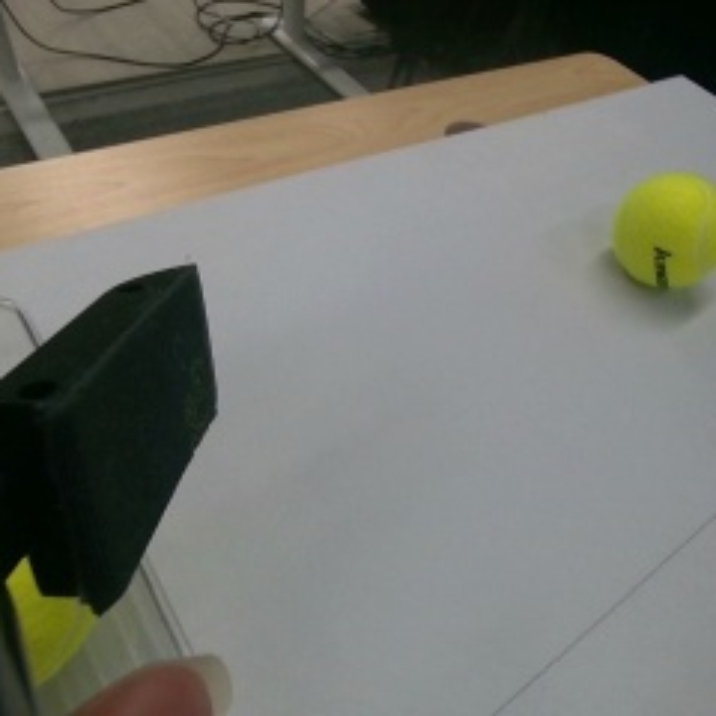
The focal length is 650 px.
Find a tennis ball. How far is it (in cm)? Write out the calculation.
Position in the image: (672, 231)
Edge pixels: (674, 174), (674, 287)
Span in the image = 287 - 174 = 113 px
True span: about 6.3 cm
Distance = focal length * true span / span in the image = 650 * 6.3 / 113 = 36.2 cm
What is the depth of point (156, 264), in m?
0.331
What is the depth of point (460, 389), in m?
0.311
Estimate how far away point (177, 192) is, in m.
0.405
